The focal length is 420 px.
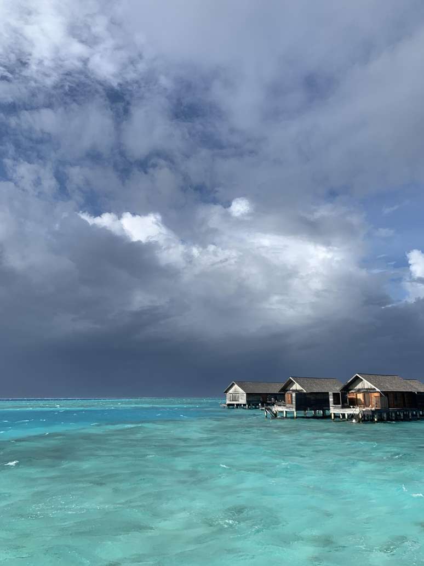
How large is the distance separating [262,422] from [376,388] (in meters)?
16.3

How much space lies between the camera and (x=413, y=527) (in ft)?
49.0

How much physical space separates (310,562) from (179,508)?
646 centimetres

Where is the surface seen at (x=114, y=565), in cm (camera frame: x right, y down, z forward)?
(-274, 795, 1193)

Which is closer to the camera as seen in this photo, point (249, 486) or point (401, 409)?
point (249, 486)

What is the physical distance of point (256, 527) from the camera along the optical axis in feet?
48.8

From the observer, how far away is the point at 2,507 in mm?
17328

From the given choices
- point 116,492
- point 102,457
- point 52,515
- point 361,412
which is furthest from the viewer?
point 361,412

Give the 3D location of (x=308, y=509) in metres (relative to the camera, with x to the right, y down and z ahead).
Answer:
(3.83, 8.96, 16.73)

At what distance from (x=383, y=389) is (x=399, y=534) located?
47.0 m

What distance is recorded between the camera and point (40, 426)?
57.6m

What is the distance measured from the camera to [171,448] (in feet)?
110

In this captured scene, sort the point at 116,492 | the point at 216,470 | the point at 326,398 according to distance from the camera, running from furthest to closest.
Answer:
the point at 326,398
the point at 216,470
the point at 116,492

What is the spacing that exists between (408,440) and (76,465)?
29.2 metres

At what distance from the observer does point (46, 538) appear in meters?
13.8

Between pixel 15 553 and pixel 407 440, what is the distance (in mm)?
35551

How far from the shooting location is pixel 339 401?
2461 inches

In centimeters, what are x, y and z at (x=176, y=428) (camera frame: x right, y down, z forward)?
(-439, 1780, 5175)

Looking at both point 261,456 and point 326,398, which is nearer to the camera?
point 261,456

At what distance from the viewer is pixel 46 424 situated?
61.7 meters

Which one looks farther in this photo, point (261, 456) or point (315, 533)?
point (261, 456)

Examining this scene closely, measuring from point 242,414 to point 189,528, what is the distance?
65896 millimetres

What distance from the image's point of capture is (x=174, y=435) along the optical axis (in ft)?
142
